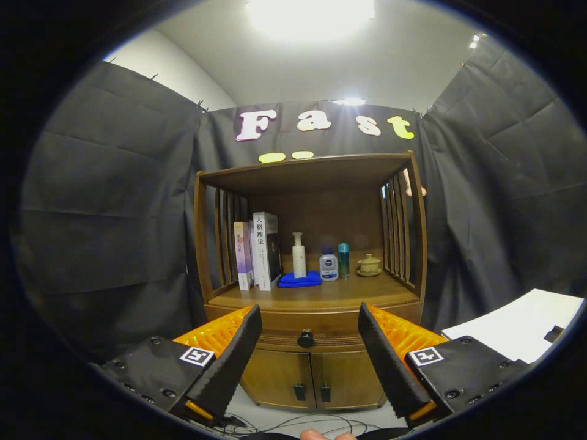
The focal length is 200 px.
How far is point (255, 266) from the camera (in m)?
0.613
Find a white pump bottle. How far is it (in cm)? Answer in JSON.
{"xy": [299, 257], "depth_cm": 68.0}
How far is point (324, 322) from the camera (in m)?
0.414
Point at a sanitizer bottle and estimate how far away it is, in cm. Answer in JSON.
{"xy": [329, 271], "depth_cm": 65.9}
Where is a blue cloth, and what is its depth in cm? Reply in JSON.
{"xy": [288, 282], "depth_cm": 60.9}
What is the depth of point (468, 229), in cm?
90.7
